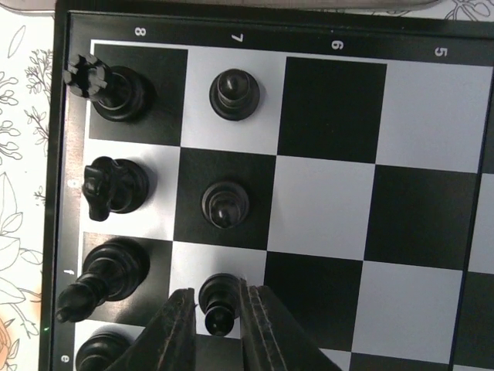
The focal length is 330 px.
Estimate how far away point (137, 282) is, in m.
0.110
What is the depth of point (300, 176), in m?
0.108
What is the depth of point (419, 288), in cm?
10.8
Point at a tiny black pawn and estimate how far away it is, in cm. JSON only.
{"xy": [217, 294], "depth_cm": 10.4}
